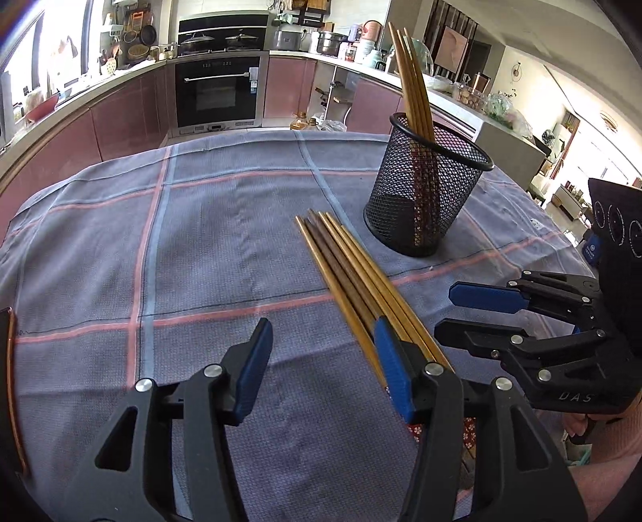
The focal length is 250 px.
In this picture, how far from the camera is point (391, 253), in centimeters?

It's about 20.1 centimeters away.

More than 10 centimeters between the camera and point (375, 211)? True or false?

true

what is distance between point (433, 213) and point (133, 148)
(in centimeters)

155.7 centimeters

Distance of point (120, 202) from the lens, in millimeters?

Around 182 millimeters.

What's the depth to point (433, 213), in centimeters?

Roughly 17.4 centimeters from the viewpoint.

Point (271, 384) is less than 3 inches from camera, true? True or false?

false

